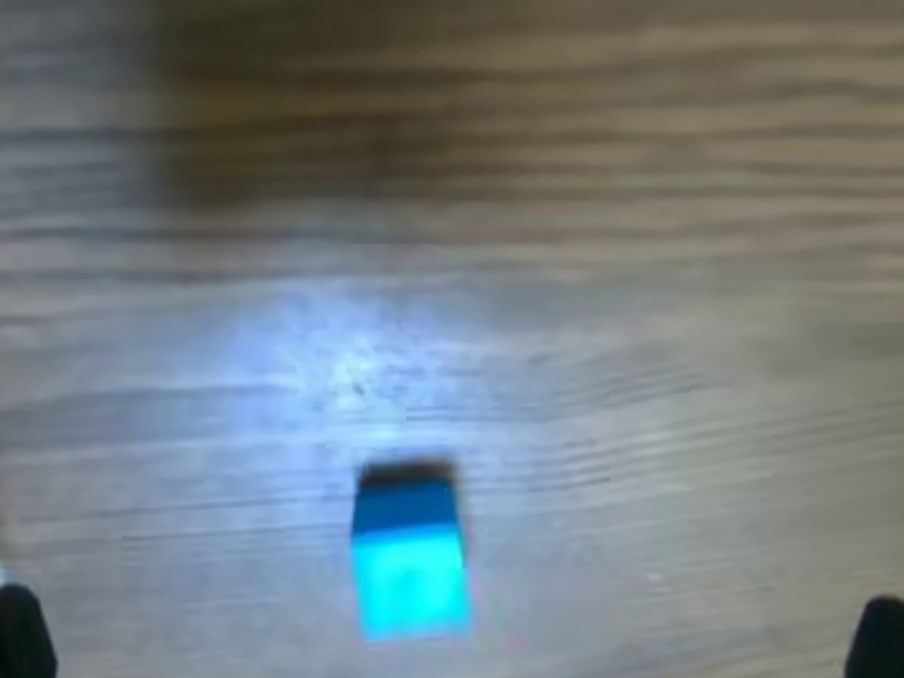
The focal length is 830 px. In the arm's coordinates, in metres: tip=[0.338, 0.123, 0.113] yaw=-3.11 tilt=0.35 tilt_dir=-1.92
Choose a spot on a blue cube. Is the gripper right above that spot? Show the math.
Blue cube: at (407, 552)
Where the gripper would land: (420, 360)
Gap right in the picture: about -0.005 m
Gap up in the picture: about -0.044 m
Picture right, in the arm's axes = (cos(yaw), sin(yaw)) = (cos(-3.11), sin(-3.11)) = (-1.000, -0.032)
Picture up, in the arm's axes = (-sin(yaw), cos(yaw)) = (0.032, -1.000)
Move = gap right * picture right + gap up * picture up = -0.005 * (-1.000, -0.032) + (-0.044) * (0.032, -1.000) = (0.004, 0.044) m
Target = tip + move = (0.338, 0.123) + (0.004, 0.044) = (0.342, 0.167) m
Distance to move = sqrt(0.004^2 + 0.044^2) = 0.044 m
Lined up (within 0.02 m)? 0.044 >= 0.02, so no
